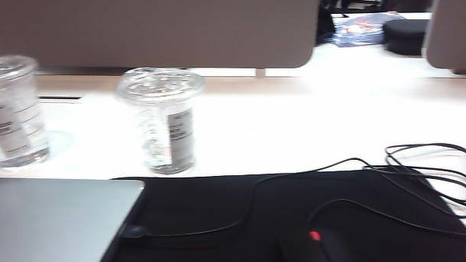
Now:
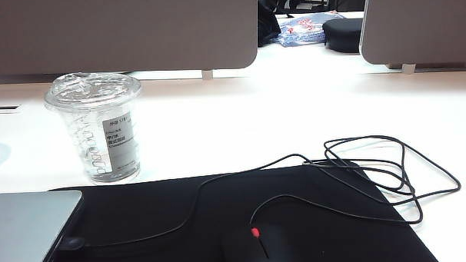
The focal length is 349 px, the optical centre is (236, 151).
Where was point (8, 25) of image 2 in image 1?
[75, 20]
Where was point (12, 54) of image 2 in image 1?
[78, 47]
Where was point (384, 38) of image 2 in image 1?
[451, 41]
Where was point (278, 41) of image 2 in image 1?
[333, 40]
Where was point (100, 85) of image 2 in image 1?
[166, 80]
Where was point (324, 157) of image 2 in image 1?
[386, 162]
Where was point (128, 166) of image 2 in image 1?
[186, 160]
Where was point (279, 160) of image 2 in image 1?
[338, 163]
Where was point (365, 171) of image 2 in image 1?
[430, 180]
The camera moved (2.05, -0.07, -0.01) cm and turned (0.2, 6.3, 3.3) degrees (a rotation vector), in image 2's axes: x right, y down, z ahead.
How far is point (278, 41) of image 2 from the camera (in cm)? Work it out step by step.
Match in image 1: (333, 40)
Lens distortion: small
Without the rotation = (333, 40) rotated by (-0.2, -6.3, -3.3) degrees = (286, 40)
Shift in x = 286 − 278 = 8 px, too small to triangulate
Depth ≈ 88.9 cm
